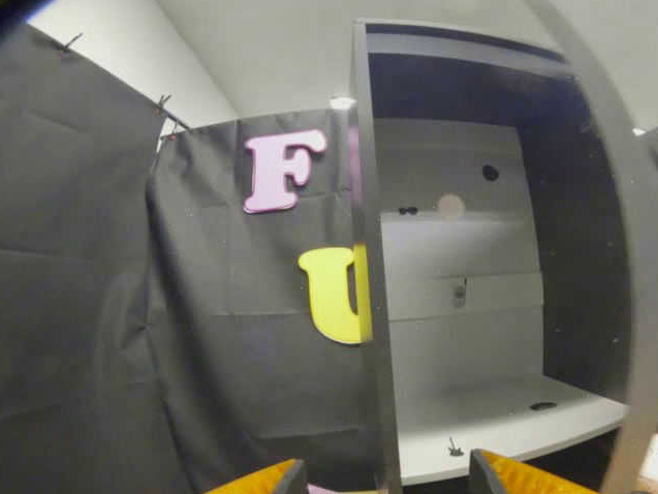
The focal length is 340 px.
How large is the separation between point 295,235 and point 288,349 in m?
0.406

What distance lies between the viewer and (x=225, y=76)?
7.442 ft

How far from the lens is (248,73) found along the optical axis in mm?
2274

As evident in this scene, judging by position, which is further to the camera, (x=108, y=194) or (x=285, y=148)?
(x=285, y=148)

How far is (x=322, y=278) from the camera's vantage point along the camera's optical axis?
0.979 metres

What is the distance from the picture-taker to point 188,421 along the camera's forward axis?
0.876 metres

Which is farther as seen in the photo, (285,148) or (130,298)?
(285,148)

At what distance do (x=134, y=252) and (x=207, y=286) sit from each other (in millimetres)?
301

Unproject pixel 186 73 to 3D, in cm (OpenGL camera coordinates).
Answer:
(-96.0, 130.0, -173.6)

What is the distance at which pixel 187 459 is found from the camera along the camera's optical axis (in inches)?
33.31

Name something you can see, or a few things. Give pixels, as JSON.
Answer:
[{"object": "cabinet", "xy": [375, 323]}]

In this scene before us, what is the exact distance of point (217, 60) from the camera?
2.044 m

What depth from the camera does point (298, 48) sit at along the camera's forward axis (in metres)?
1.996

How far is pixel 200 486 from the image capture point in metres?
0.830

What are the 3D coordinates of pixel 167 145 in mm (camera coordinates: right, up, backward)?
(-671, 490, -1197)

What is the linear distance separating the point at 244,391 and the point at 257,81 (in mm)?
2550

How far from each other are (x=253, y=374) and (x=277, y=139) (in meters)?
0.927

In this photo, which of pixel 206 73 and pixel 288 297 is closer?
pixel 288 297
